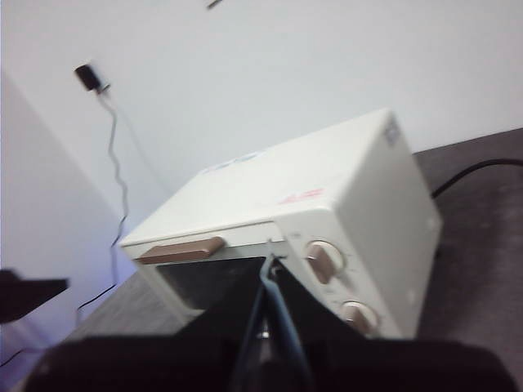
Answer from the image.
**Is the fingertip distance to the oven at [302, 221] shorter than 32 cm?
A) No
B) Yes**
B

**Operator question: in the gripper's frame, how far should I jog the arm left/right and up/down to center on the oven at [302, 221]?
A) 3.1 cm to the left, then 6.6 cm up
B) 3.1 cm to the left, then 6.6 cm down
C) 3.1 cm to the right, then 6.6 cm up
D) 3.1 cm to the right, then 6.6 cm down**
D

